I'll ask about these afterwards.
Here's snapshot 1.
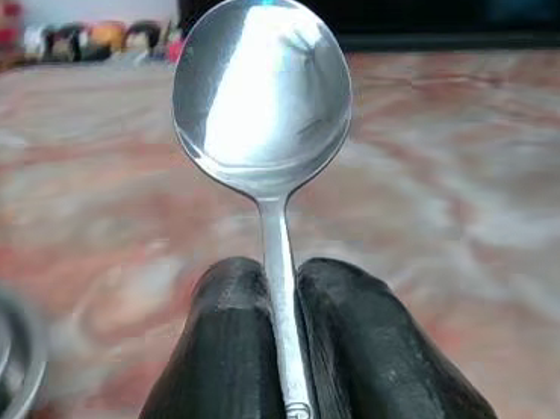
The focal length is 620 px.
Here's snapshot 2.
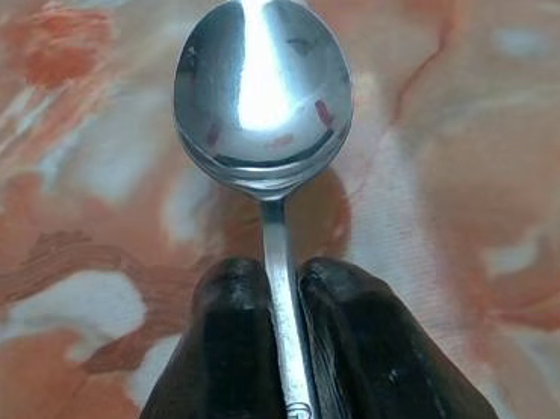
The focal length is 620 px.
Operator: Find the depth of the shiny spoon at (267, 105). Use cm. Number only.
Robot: 12
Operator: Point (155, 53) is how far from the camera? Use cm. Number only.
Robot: 20
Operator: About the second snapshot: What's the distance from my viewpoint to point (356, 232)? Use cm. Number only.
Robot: 15
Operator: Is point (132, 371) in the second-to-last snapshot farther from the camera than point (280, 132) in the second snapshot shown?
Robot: Yes
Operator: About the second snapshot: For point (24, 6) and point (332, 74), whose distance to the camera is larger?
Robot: point (24, 6)
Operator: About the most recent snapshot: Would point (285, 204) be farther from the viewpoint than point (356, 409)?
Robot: Yes
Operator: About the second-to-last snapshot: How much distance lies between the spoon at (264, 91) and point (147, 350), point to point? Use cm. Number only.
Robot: 24
